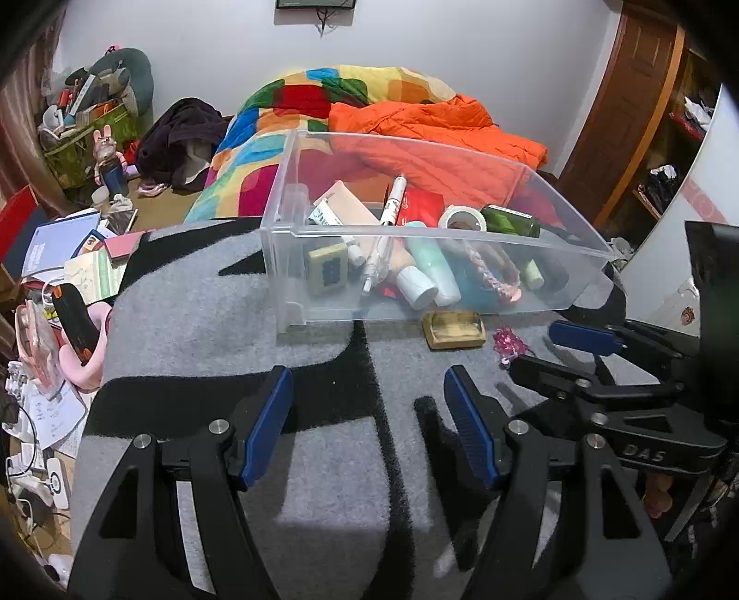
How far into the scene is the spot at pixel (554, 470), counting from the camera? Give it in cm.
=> Maybe 5.8 centimetres.
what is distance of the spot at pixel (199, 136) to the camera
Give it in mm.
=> About 615 millimetres.
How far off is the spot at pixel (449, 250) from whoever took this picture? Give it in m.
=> 0.142 metres, roughly.
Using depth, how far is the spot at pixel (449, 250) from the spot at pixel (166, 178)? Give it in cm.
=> Close to 93.2 centimetres.
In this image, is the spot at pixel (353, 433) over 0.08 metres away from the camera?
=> Yes
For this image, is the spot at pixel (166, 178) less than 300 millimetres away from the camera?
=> No
